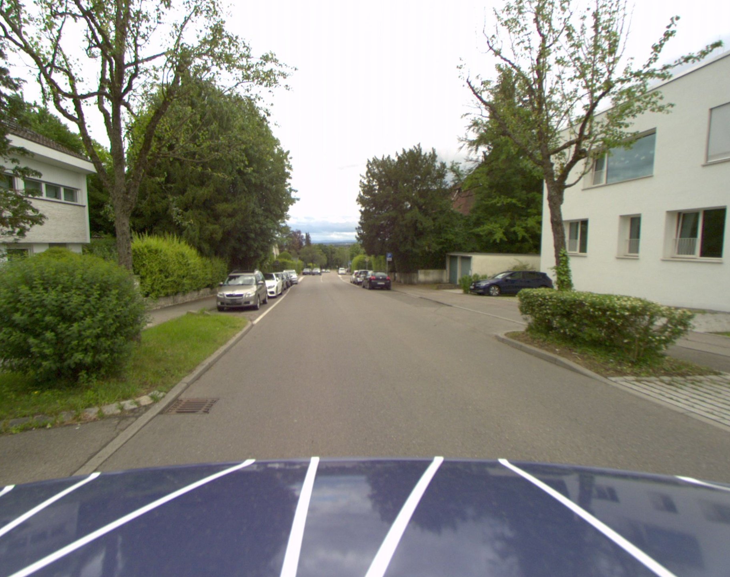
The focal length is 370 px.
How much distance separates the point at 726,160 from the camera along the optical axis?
13.8 meters

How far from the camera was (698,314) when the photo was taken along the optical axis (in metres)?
13.7

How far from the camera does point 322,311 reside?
45.4ft

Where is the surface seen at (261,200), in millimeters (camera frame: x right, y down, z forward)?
(-7789, -6478, 25876)

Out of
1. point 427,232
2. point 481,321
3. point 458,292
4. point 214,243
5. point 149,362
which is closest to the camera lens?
point 149,362

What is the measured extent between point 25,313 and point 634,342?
26.6 feet

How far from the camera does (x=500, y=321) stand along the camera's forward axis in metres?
12.0

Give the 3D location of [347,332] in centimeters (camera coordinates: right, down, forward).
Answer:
(-55, 111, 949)

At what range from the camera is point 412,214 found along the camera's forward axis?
29.7m

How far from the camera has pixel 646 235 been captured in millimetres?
16746

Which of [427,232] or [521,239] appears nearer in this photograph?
[427,232]

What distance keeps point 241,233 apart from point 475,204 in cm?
2791

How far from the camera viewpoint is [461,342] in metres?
8.56

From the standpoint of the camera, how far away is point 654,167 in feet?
53.0

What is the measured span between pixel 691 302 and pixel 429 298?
32.1 ft

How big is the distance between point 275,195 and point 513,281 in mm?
17182

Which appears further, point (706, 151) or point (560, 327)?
point (706, 151)

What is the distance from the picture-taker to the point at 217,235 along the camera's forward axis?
60.6 ft

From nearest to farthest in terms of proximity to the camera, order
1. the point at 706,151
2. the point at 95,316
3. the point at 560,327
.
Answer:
the point at 95,316 → the point at 560,327 → the point at 706,151

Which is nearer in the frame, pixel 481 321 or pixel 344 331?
pixel 344 331

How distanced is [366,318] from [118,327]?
8.36 meters

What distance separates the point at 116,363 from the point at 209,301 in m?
15.1

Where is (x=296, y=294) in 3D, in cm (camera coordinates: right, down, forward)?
(-460, 42, 2336)
